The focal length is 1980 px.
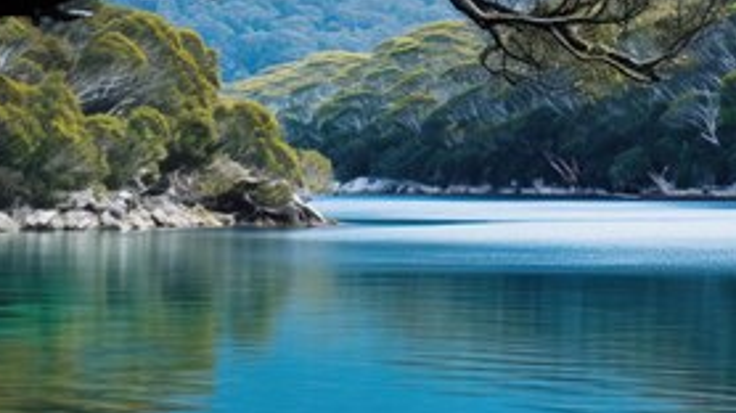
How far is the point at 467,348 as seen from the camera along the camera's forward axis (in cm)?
2980

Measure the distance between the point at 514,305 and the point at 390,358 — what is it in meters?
10.6

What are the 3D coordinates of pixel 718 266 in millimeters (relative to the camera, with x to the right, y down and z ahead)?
(9321, 1588, 52716)

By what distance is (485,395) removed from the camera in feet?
77.8

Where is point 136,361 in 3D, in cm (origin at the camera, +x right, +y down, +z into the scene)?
(-322, 215, 2730)

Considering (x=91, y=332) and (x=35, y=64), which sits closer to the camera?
(x=91, y=332)

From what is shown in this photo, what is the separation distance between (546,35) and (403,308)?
2031 centimetres

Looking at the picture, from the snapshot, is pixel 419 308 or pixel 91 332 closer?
pixel 91 332

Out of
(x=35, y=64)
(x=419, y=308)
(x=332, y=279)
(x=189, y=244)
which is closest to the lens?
(x=419, y=308)

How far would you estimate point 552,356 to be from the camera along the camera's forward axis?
28737 mm

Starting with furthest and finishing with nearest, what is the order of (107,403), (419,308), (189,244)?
(189,244) → (419,308) → (107,403)

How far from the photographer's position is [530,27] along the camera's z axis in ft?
53.5

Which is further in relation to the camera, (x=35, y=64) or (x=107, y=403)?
(x=35, y=64)

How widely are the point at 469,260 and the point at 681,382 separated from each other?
30.1m

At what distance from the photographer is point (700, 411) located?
2225 cm

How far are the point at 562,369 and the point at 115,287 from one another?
58.4 feet

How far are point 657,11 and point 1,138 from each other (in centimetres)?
5410

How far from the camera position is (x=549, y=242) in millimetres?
68792

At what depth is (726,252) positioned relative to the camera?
6055 centimetres

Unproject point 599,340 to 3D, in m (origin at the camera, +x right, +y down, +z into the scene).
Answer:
(3.67, 2.12, 31.34)

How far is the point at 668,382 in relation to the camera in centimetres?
2523

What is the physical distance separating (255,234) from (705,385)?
54025mm

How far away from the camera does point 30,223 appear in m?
76.2
